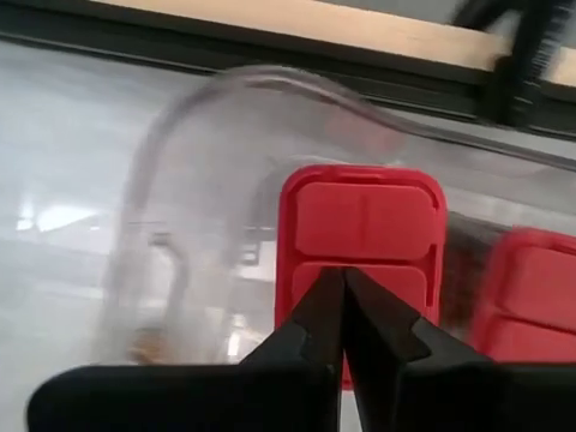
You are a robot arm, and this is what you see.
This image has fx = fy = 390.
Operator: Can you tell how far the red box at (361, 241) is from the camera? Round it.
Robot: roughly 11cm
Operator: Can you measure the red box at (361, 241) to the spot at pixel (219, 323)? Round it.
Robot: roughly 11cm
Operator: Guess how far the spot at pixel (291, 185) is from the lens. Round it.
Robot: roughly 12cm
Operator: Find the depth of the spot at pixel (9, 295). Round it.
Robot: roughly 20cm
Operator: Depth check: which is nearer the camera, the spot at pixel (219, 323) or the spot at pixel (384, 334)?
Robot: the spot at pixel (384, 334)
Operator: The spot at pixel (23, 240) — depth? Round it.
Robot: roughly 20cm
Operator: How far does the camera sit from the spot at pixel (558, 143)? Round it.
Robot: roughly 18cm
Operator: What's the camera's distance to the spot at pixel (395, 135)? Round it.
Robot: roughly 18cm
